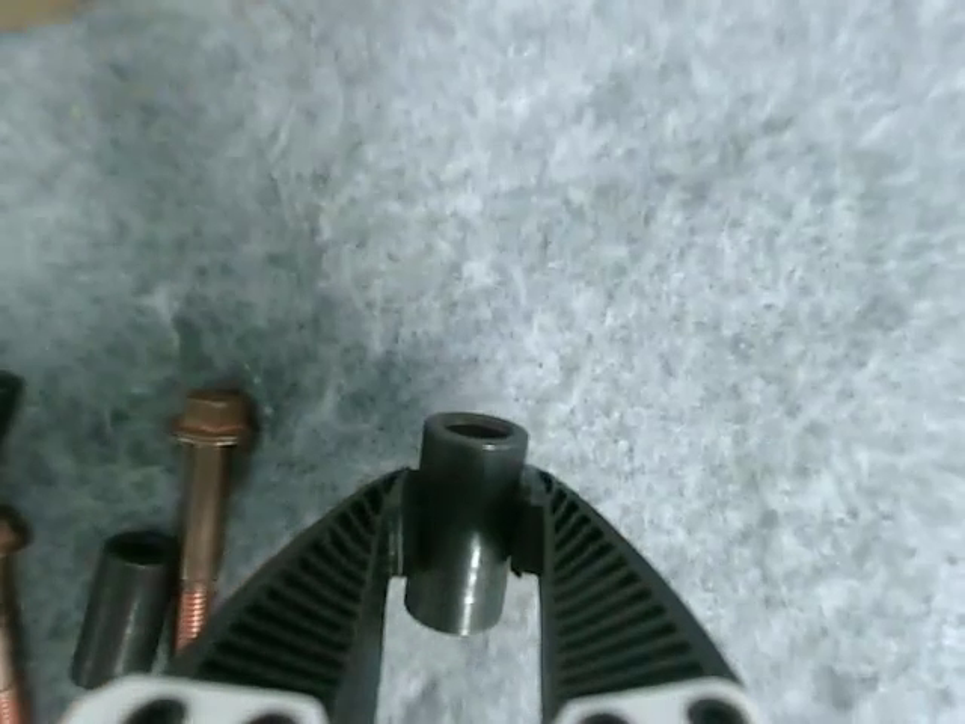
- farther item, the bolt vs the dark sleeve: the bolt
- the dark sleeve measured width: 1.9 centimetres
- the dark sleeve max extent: 3.7 centimetres
